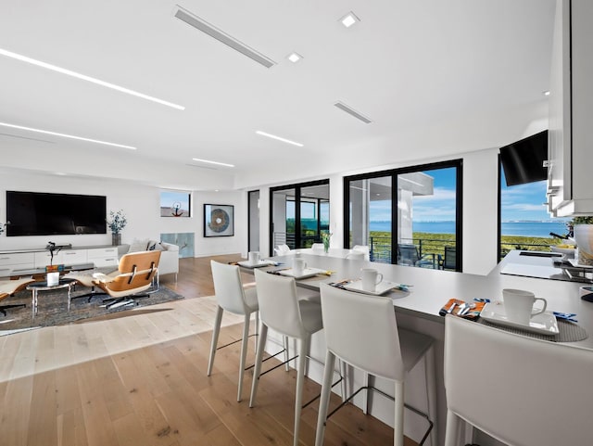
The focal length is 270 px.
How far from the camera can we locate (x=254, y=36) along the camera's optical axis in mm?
2223

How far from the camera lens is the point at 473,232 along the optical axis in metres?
4.11

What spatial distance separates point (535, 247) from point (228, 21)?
15.5 feet

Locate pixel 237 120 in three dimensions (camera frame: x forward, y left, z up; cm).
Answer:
(408, 88, 153)

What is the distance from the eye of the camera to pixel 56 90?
3102mm

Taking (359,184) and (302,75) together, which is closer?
(302,75)

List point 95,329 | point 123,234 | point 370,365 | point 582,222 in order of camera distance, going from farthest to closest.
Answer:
point 123,234 > point 95,329 > point 582,222 > point 370,365

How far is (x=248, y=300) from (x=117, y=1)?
2.27 m

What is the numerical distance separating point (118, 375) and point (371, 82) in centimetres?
365

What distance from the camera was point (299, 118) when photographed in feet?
13.2

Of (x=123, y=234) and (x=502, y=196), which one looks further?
(x=123, y=234)

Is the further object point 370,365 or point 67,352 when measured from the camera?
point 67,352

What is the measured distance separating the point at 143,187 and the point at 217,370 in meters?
6.96

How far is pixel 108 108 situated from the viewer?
3600 mm

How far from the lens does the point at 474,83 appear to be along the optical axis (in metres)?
3.00

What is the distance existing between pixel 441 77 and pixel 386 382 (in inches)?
115

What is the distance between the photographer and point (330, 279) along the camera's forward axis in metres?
1.70

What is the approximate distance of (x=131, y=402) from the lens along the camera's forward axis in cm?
191

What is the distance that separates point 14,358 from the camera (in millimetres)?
2498

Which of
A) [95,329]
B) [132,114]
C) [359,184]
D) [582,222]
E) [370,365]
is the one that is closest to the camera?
[370,365]

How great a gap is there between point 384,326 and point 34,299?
14.7ft

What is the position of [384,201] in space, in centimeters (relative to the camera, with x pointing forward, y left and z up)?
(536, -173, 42)

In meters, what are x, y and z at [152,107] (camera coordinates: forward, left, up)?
(3.60, 1.90, 1.53)
